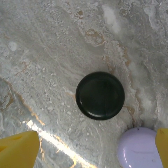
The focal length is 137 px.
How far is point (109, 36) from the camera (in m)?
0.145
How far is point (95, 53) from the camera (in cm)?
14.7
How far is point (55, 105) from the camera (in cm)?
15.5
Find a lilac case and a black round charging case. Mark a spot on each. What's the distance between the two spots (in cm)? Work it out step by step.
Lilac case: pixel (139, 148), depth ≈ 13.1 cm
Black round charging case: pixel (100, 95), depth ≈ 13.0 cm
Difference across the image ≈ 6.4 cm
Depth difference = 13.1 − 13.0 = 0.1 cm
Total distance = √(difference across the image² + depth difference²) = √(6.4² + 0.1²) = 6.4 cm
